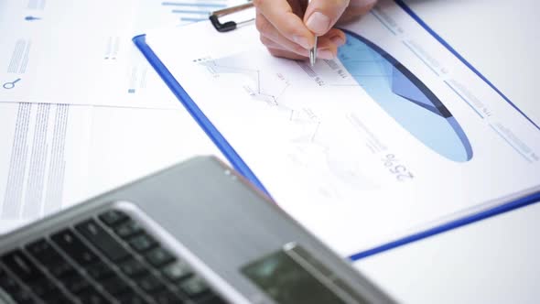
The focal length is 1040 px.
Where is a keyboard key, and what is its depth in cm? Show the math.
Location: (102, 241)
Opposite edges: (81, 223), (124, 258)
Apparent span = √((124 - 81)² + (258 - 223)²) = 55 px
Actual span ≈ 3.2 cm
Depth = focal length × actual span / apparent span = 1040 × 3.2 / 55 = 60.5 cm
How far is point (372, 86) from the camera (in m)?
0.77
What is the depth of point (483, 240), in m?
0.66
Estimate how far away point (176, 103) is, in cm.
74.5
